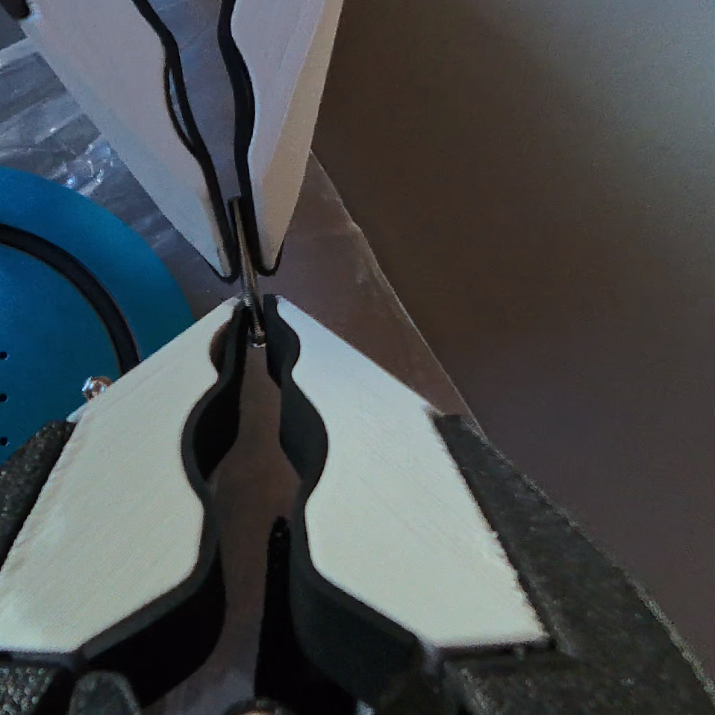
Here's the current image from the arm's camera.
Please compute the straight-line distance between the surface at column 353, row 336 and the surface at column 572, row 445. Report lengths in mm. Return JSON.
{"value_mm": 79}
In this picture, how far from the camera is the surface at column 516, row 491 (mm)? Return JSON.
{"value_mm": 86}
Is it the surface at column 79, row 422 or the surface at column 310, row 77 that's farther from the camera? Return JSON.
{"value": "surface at column 310, row 77"}
Is the surface at column 118, row 121 more distant from the camera than 200 mm? Return JSON.
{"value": false}
